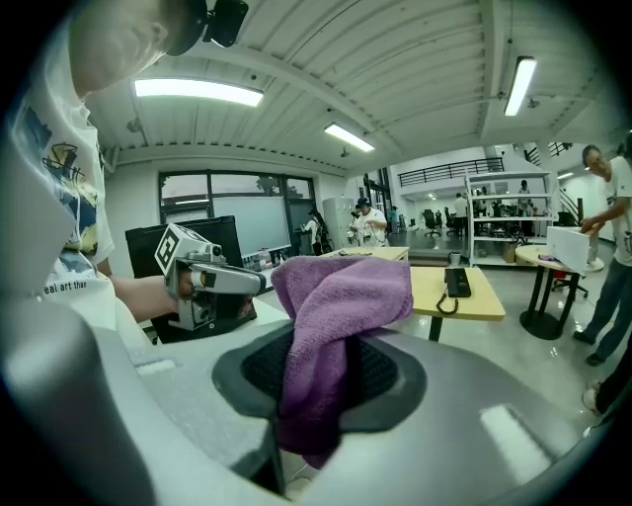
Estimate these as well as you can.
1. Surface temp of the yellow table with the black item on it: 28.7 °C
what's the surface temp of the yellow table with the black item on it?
28.7 °C
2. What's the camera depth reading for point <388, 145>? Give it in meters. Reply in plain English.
The camera sees point <388, 145> at a depth of 2.62 meters.
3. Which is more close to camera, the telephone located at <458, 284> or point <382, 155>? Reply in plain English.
Looking at the telephone located at <458, 284> and point <382, 155>, the camera sits closer to the telephone located at <458, 284>.
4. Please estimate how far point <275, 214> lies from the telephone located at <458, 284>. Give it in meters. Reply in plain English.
Taking depth into account, point <275, 214> and the telephone located at <458, 284> are 3.40 meters apart.
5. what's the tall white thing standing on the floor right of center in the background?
a shelving unit
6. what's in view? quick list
A cloth, a gripper, some people, tables, a white shelving unit, a monitor and ceiling lights.
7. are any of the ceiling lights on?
yes, they're on
